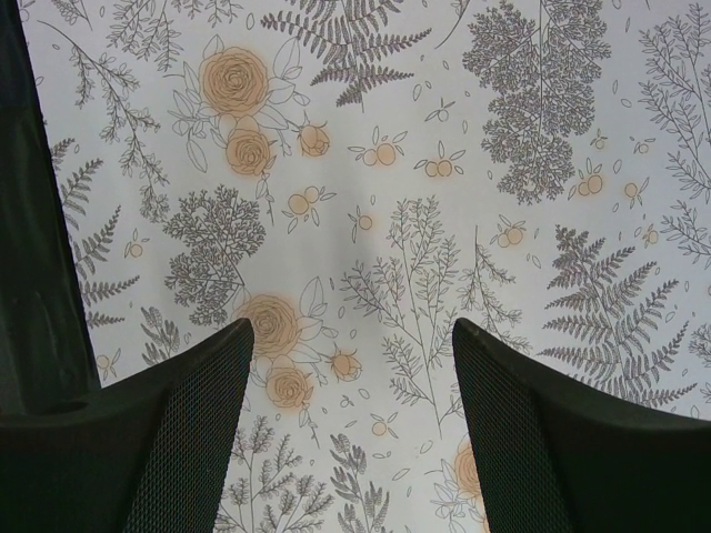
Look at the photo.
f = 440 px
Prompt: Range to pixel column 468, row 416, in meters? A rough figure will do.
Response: Approximately 0.13 m

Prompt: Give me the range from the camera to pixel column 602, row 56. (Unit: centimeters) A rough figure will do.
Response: Approximately 26 cm

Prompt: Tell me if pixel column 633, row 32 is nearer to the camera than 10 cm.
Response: No

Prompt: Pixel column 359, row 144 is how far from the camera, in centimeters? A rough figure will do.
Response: Approximately 26 cm

